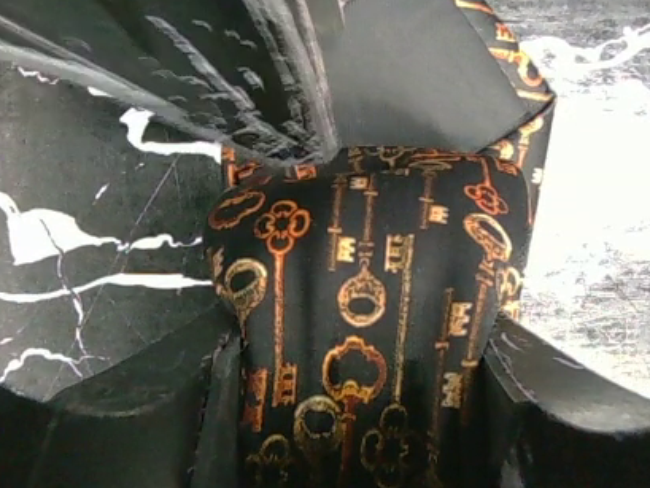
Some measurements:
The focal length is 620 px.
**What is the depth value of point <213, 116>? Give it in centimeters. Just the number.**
9.5

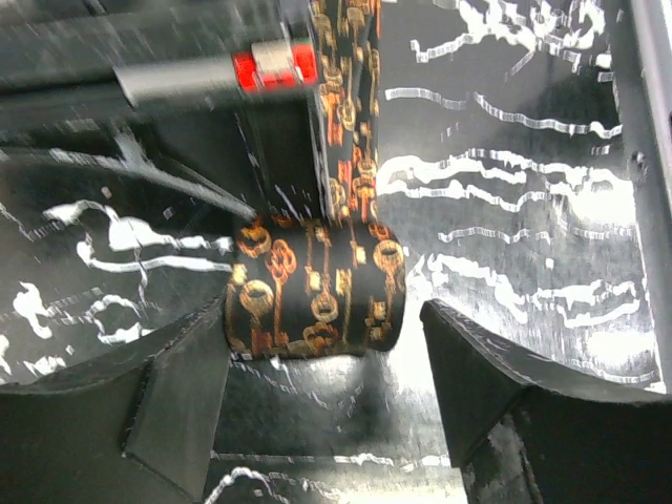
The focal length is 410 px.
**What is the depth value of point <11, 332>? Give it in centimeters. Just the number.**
16.4

